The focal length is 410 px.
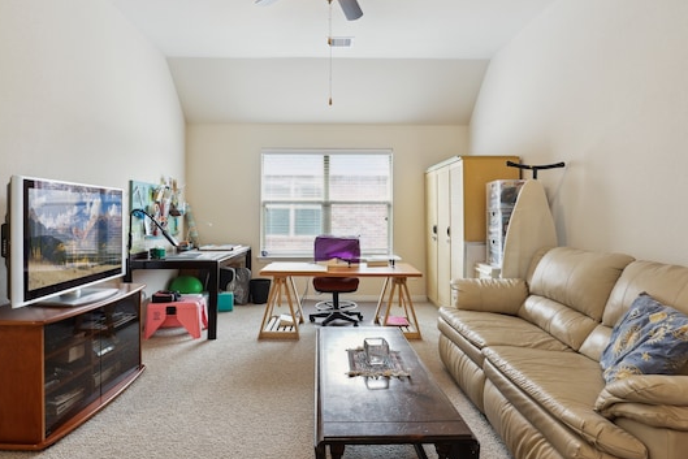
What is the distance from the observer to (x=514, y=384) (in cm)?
204

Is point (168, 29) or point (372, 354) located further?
point (168, 29)

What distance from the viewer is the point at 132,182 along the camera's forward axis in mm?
3995

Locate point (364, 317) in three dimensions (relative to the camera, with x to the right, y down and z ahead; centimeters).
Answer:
(23, 101, 476)

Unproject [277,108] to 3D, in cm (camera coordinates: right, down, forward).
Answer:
(-91, -165, 549)

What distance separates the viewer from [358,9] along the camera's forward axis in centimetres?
288

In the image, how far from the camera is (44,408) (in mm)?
2080

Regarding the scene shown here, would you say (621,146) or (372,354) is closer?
(372,354)

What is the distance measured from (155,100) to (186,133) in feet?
3.60

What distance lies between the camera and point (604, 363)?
2.03 metres

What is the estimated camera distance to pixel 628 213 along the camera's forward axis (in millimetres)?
2788

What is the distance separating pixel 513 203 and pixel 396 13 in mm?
2060

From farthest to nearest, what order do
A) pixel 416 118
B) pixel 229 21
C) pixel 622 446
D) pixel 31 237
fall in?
1. pixel 416 118
2. pixel 229 21
3. pixel 31 237
4. pixel 622 446

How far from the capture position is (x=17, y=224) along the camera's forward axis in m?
2.00

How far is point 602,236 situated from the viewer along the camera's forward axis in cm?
305

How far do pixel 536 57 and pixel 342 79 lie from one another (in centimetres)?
226

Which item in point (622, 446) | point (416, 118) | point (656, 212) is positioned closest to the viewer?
point (622, 446)

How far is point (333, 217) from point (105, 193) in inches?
135

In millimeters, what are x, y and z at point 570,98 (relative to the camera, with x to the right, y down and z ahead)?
(1868, -1090, 3389)

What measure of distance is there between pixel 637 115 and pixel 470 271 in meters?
2.10

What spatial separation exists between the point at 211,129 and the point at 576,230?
183 inches

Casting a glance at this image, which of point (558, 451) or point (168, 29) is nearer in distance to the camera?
point (558, 451)

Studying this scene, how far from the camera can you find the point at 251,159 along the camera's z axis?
5717 millimetres
